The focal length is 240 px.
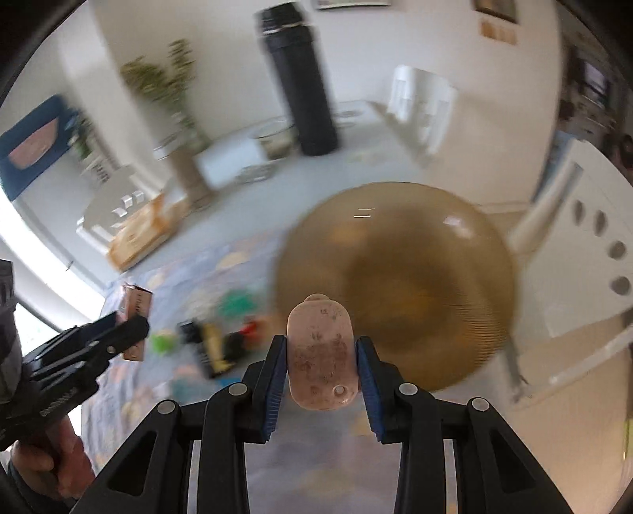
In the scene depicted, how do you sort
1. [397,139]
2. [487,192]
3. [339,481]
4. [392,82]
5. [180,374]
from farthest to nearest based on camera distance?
1. [487,192]
2. [392,82]
3. [397,139]
4. [180,374]
5. [339,481]

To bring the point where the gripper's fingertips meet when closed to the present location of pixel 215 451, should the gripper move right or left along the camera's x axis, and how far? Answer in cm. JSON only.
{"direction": "left", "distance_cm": 2.8}

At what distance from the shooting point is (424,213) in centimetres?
28.9

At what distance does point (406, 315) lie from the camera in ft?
0.88

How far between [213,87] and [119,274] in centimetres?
74.2

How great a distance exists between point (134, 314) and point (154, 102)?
37.62 inches

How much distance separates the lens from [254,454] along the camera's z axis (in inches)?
8.39

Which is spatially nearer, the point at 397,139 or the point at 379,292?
the point at 379,292

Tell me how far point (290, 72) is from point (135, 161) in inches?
29.73

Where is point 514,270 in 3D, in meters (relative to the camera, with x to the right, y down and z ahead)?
(0.201, -0.010, 0.192)

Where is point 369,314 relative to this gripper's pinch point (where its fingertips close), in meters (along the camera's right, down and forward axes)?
(0.057, 0.003, 0.150)

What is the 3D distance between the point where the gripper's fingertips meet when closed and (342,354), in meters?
0.02

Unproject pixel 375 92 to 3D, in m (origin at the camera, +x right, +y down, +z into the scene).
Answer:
(0.219, -0.739, 0.727)

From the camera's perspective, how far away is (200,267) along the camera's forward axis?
39.3cm

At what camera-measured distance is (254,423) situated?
0.210 ft

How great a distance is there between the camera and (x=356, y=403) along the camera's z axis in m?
0.23

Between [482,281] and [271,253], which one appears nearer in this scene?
[482,281]

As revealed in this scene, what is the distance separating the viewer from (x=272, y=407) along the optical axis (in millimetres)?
75

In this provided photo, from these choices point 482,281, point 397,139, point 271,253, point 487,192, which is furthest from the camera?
point 487,192

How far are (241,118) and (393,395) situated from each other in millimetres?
1044

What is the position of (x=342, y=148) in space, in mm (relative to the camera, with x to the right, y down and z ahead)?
(55, -316, 520)

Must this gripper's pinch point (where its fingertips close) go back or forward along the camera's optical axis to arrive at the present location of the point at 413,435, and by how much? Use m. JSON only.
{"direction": "back", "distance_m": 0.075}

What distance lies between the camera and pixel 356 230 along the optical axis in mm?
316

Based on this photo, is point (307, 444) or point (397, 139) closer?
point (307, 444)

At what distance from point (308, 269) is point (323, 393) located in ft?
0.64

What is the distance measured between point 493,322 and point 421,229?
15.4 centimetres

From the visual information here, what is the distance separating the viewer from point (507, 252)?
0.671 ft
